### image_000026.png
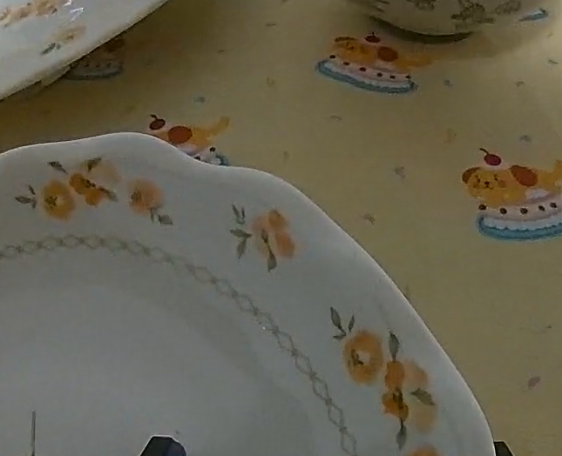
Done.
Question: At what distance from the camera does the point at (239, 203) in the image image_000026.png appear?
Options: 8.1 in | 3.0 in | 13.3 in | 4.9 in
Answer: 4.9 in

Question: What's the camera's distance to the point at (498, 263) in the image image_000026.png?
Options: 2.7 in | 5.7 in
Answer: 5.7 in

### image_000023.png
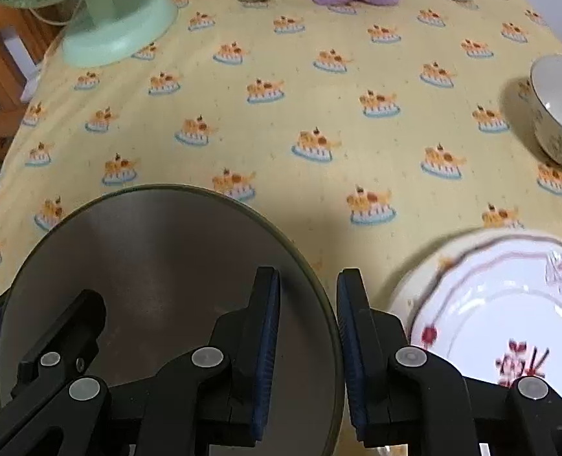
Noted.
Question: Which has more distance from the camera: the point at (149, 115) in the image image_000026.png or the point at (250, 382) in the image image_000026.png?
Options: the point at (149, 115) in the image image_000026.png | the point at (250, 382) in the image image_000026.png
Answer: the point at (149, 115) in the image image_000026.png

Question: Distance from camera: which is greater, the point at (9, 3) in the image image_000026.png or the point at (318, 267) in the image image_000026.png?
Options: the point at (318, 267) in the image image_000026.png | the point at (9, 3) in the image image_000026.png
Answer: the point at (9, 3) in the image image_000026.png

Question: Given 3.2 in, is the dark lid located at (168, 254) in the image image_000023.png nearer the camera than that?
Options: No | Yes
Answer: No

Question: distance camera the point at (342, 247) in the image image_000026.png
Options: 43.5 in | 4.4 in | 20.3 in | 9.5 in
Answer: 4.4 in

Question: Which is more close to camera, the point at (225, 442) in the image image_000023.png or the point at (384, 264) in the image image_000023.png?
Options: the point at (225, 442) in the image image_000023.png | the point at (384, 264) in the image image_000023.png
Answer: the point at (225, 442) in the image image_000023.png

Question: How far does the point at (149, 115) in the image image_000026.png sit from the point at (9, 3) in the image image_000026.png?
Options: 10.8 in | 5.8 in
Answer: 5.8 in

